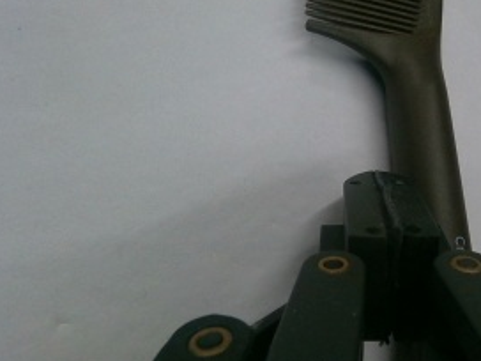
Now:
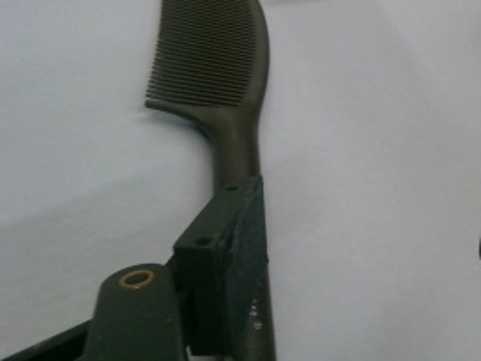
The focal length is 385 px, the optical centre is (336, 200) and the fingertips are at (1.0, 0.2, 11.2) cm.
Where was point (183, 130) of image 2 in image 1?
[350, 65]
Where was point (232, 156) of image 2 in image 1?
[418, 108]
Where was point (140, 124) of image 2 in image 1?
[299, 56]
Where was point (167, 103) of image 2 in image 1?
[330, 25]
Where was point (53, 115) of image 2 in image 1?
[198, 44]
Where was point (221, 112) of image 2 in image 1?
[395, 41]
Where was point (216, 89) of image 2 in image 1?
[385, 6]
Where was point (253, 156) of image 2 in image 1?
[438, 106]
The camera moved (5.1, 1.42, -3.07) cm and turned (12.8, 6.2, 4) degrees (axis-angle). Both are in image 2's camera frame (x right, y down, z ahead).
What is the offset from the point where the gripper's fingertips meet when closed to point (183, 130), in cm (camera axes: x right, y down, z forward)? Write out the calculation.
Match in image 1: (350, 65)
Lens distortion: small
Without the rotation = (350, 65) rotated by (-12.8, -6.2, -4) degrees = (302, 157)
Parallax in x = 302 − 183 = 119 px
Pixels from centre = 302 − 336 = -34 px
Depth = (focal length × move right − pixels from centre × move ahead) / parallax = (385 × 5.1 − (-34) × (-3.07)) / 119 = (1963.5 − 104.38) / 119 = 1859.12 / 119 = 15.6 cm
Right of the camera = (x − centre x) × depth / focal length = (183 − 336) × 15.6 / 385 = -6.2 cm
Down from the camera = (y − centre y) × depth / focal length = (130 − 200) × 15.6 / 385 = -2.8 cm
Offset = (right, down, depth) − fingertips = (-6.2, -2.8, 15.6) − (1.0, 0.2, 11.2) = (-7.2, -3.0, 4.4) cm
Is that point where the fingertips would close? no
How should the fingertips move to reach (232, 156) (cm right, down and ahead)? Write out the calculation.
Match in image 1: (418, 108)
Lens distortion: small
Without the rotation = (418, 108) rotated by (-12.8, -6.2, -4) degrees = (370, 193)
Parallax in x = 370 − 232 = 138 px
Pixels from centre = 370 − 336 = 34 px
Depth = (focal length × move right − pixels from centre × move ahead) / parallax = (385 × 5.1 − 34 × (-3.07)) / 138 = (1963.5 − (-104.38)) / 138 = 2067.88 / 138 = 15.0 cm
Right of the camera = (x − centre x) × depth / focal length = (232 − 336) × 15.0 / 385 = -4.1 cm
Down from the camera = (y − centre y) × depth / focal length = (156 − 200) × 15.0 / 385 = -1.7 cm
Offset = (right, down, depth) − fingertips = (-4.1, -1.7, 15.0) − (1.0, 0.2, 11.2) = (-5.1, -1.9, 3.8) cm
Is that point where the fingertips would close? no
